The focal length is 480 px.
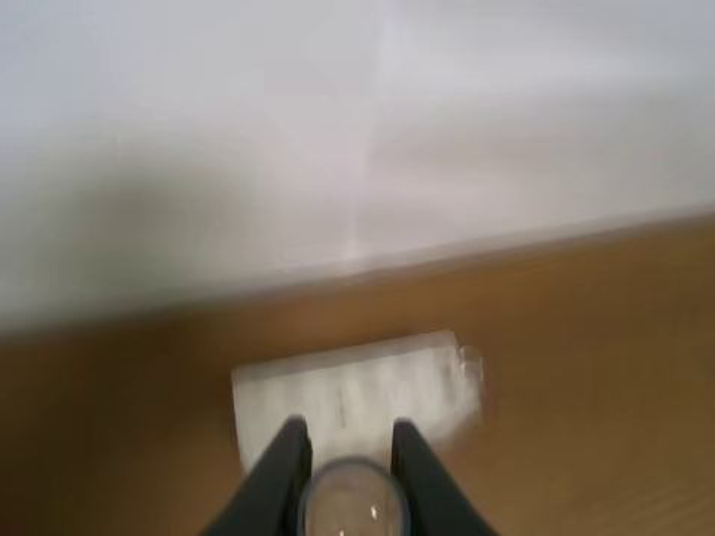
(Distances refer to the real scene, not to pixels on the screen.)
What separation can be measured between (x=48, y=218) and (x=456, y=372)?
33.4cm

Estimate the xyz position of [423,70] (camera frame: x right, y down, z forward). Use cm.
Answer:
(4.7, -14.1, 34.6)

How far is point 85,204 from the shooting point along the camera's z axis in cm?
35.8

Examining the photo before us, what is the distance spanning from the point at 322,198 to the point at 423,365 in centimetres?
16.6

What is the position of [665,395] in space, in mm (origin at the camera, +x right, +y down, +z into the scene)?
(307, 127, 484)

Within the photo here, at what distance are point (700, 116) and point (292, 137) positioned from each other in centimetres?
40.4

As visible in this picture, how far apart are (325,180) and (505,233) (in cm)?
24.6

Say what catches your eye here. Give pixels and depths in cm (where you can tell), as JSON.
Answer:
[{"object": "rack", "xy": [350, 395], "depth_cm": 35.7}, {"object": "clear test tube", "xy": [355, 503]}]

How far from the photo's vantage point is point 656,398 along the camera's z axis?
481 mm

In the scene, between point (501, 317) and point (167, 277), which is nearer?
point (167, 277)

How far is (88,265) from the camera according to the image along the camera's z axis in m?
0.411

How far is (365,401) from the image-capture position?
356 millimetres

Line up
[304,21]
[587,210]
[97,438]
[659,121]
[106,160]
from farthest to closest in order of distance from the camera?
[587,210]
[659,121]
[97,438]
[106,160]
[304,21]

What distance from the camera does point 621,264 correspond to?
57.8cm

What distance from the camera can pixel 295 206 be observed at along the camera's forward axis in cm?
42.1

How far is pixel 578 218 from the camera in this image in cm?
57.0

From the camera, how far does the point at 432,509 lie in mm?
64

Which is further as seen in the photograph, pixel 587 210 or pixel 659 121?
pixel 587 210
